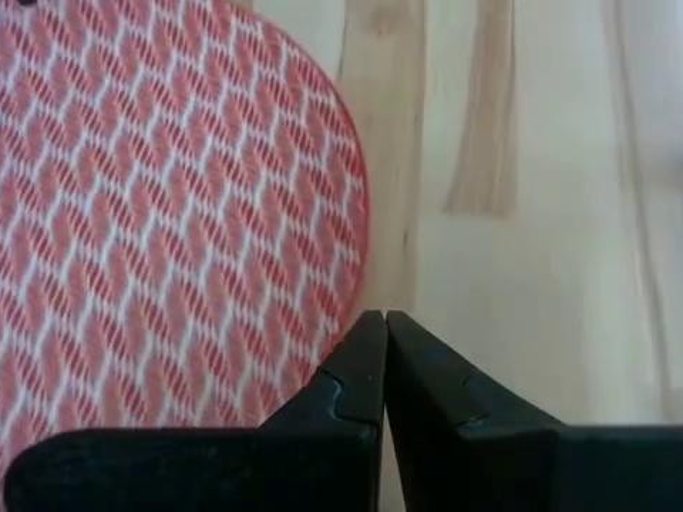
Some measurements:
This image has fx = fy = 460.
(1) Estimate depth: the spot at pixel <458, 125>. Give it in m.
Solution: 0.206 meters
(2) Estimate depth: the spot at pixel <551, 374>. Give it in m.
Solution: 0.174 meters
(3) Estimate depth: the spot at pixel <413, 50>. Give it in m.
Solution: 0.218 meters
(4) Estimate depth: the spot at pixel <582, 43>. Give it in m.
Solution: 0.222 meters
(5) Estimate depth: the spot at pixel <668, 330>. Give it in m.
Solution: 0.180 meters
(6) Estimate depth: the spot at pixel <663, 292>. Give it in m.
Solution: 0.184 meters
